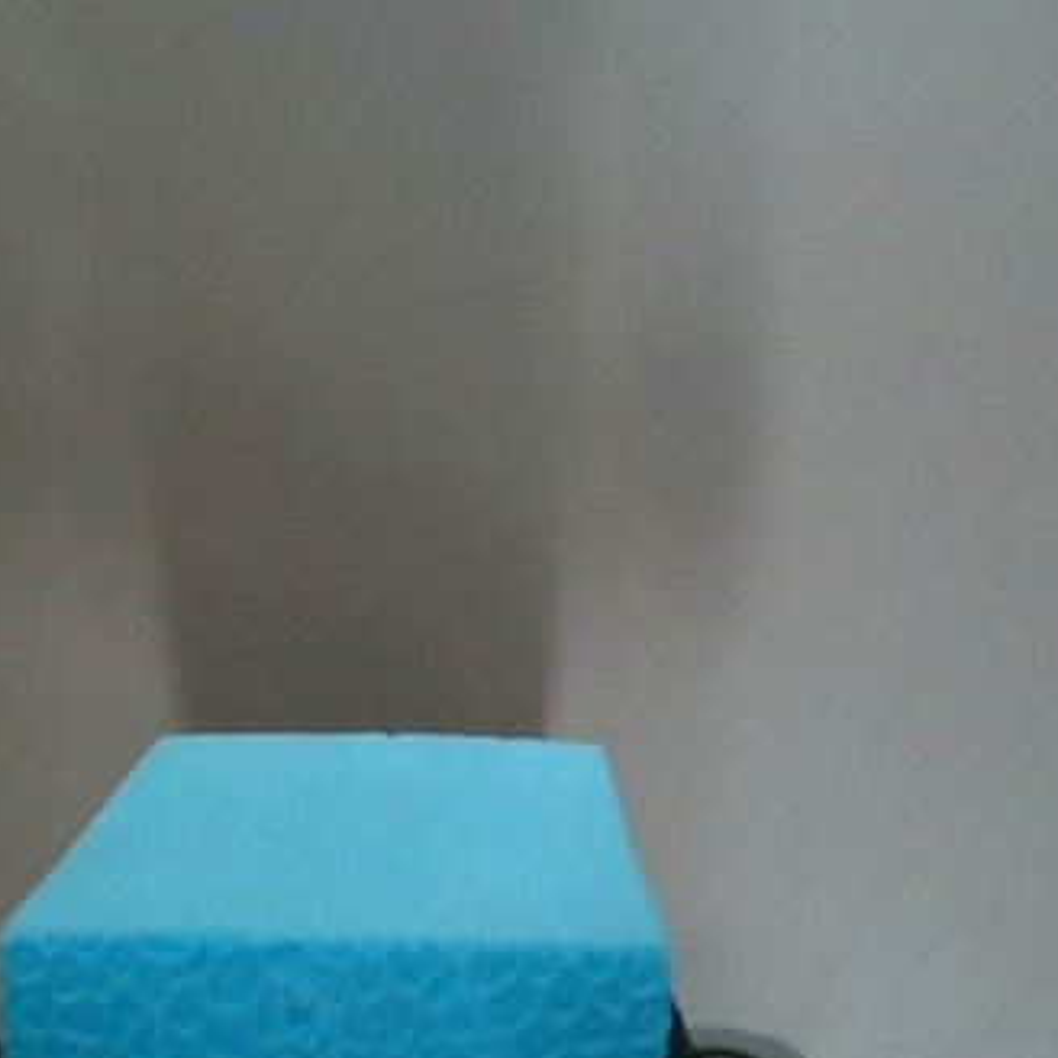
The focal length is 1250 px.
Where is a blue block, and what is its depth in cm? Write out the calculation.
Location: (333, 988)
Opposite edges: (4, 1011), (669, 1011)
Size in the image = 669 - 4 = 665 px
Actual size ≈ 5.7 cm
Depth = focal length · actual size / size in the image = 1250 · 5.7 / 665 = 10.7 cm
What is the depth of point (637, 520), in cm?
20.4
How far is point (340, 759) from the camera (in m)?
0.151
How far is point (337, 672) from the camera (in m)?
0.214
